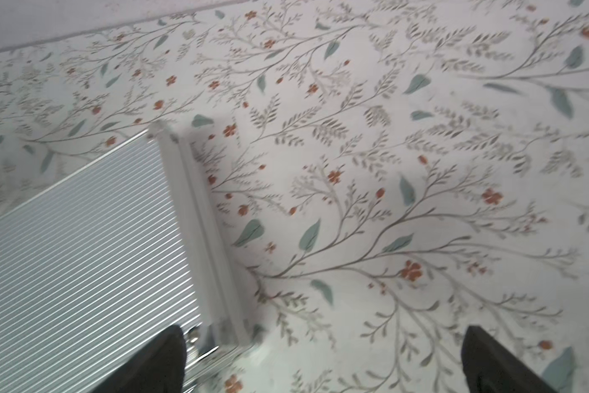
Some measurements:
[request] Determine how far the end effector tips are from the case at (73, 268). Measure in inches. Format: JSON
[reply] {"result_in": 9.7}
